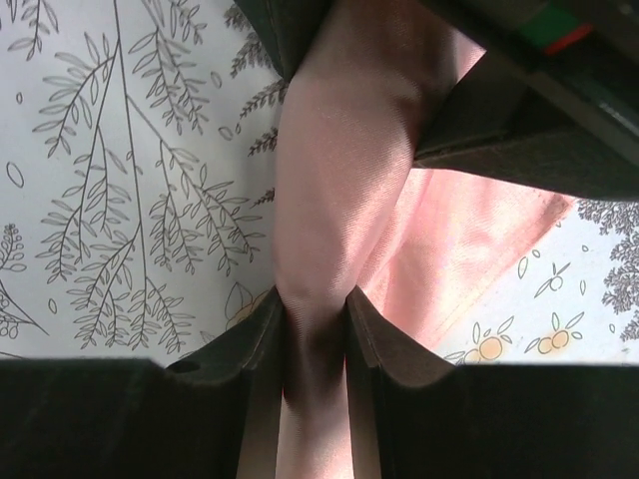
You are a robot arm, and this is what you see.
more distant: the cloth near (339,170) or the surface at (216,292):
the surface at (216,292)
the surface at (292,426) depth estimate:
13.3 cm
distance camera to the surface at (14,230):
13.0 cm
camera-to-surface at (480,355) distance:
18.2 cm
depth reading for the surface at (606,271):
17.9 cm
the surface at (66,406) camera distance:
3.2 cm
